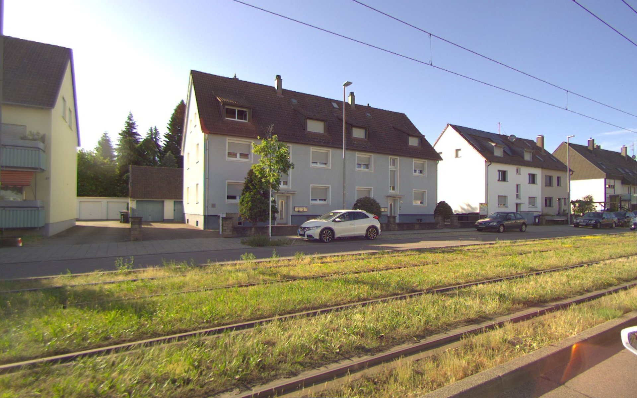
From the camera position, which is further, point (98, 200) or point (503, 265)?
point (98, 200)

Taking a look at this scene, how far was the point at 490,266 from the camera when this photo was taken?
24.5 feet

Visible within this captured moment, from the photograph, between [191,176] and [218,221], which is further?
[191,176]

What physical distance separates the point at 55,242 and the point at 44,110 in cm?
854

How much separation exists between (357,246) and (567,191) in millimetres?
58497

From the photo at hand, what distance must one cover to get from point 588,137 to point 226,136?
63.6 metres

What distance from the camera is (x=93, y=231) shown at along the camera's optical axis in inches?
754

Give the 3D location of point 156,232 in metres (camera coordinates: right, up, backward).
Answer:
(-8.91, -1.60, -17.71)

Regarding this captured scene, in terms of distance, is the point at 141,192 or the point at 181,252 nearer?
the point at 181,252

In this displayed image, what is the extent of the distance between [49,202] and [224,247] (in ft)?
41.6

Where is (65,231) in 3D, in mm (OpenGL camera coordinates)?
(-15213, -1689, -19488)

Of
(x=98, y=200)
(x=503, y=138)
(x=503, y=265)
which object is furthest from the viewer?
(x=503, y=138)

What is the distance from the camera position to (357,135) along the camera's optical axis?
28.6m

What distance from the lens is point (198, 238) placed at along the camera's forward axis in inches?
579

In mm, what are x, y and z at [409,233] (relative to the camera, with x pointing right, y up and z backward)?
(4909, -1716, -18056)

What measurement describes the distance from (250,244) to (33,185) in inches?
516

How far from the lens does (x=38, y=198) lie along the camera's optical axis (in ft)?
55.2

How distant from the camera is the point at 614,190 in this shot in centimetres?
5336

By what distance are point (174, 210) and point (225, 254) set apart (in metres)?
25.0

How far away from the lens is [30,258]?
967cm

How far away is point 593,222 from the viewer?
2883 centimetres

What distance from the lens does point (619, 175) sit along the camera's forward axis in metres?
53.5

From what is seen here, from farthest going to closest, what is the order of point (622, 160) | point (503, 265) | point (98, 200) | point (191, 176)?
point (622, 160) → point (98, 200) → point (191, 176) → point (503, 265)
